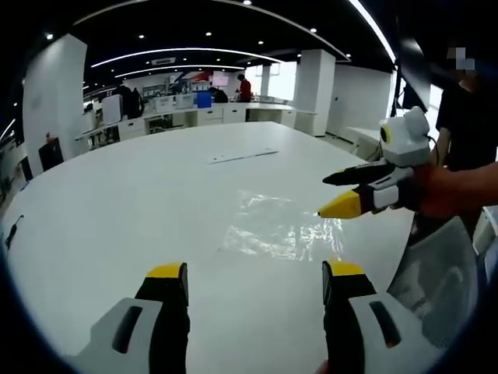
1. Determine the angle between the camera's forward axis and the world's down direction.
approx. 58°
